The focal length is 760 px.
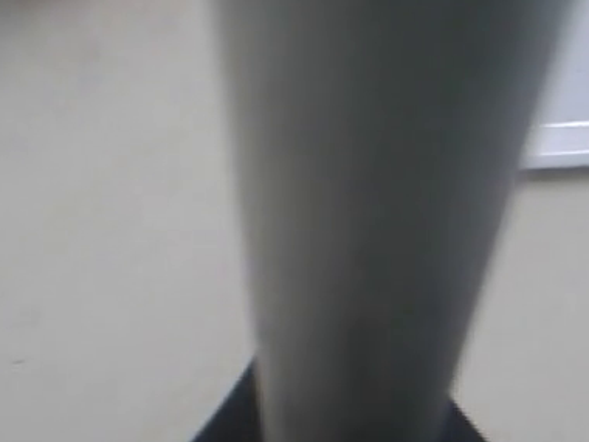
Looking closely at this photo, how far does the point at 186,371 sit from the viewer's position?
0.29 m

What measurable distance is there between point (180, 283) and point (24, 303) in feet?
0.18

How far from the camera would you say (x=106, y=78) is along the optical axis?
0.944ft

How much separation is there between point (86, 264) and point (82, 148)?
4.3 centimetres

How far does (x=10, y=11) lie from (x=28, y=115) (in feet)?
0.12

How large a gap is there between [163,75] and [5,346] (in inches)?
4.48

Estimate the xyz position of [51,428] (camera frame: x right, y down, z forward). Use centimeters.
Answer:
(-8.7, 7.5, 28.7)

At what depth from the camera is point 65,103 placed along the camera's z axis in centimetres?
28.6

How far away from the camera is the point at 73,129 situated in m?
0.29

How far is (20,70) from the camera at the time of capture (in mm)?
283

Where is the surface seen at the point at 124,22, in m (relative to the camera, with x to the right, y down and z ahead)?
(-0.063, -0.074, 0.288)

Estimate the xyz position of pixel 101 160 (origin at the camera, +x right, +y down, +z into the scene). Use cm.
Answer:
(-7.1, -2.3, 28.8)

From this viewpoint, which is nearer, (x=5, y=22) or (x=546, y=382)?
(x=5, y=22)

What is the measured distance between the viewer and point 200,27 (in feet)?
0.96

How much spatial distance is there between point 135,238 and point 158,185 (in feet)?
0.07

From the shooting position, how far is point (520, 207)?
0.32m

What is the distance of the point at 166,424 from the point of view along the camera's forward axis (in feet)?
0.96

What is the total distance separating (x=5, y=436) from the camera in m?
0.28

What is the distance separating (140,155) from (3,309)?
7.3 centimetres
